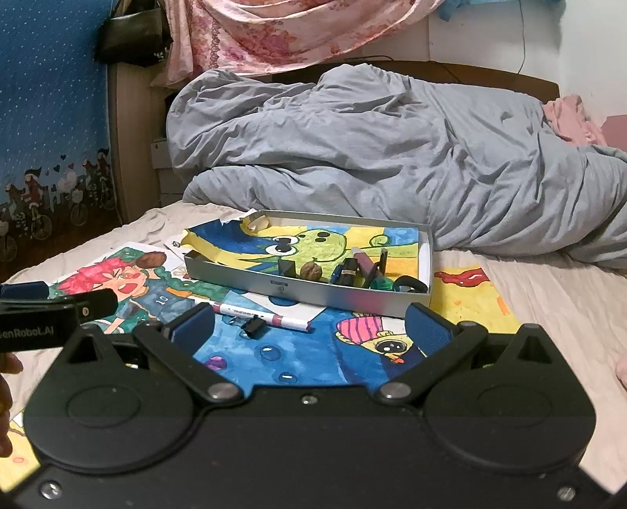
- Determine whether the spot at pixel <294, 136> is positioned at a distance of less than 35 cm from the camera.
- nope
- Determine whether the spot at pixel <484, 335> is positioned at a distance of less than 4.3 cm from the camera.
- nope
- Determine whether the spot at pixel <430, 79> is positioned at a distance of less than 200 cm from the camera.
- yep
